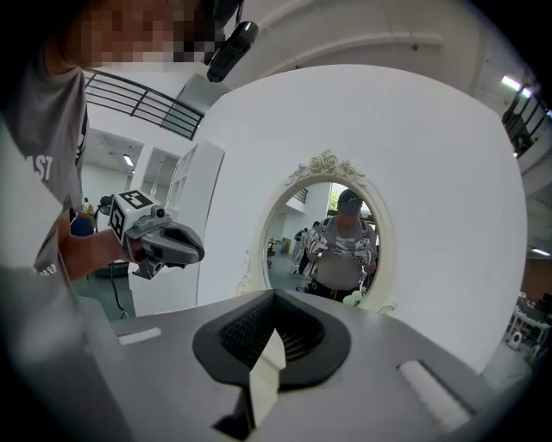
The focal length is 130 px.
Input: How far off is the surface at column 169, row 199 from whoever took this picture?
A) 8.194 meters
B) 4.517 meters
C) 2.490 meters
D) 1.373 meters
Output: D
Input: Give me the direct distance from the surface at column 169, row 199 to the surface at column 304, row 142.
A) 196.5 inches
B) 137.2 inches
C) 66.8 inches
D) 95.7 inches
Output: C
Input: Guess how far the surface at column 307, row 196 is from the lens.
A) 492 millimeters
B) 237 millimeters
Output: A
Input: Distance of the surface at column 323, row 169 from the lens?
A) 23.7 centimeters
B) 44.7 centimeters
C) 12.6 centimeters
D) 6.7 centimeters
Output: B
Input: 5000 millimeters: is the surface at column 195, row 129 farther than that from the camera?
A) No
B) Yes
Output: A
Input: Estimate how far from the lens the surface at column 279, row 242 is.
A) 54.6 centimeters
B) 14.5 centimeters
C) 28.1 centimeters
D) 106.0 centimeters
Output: A
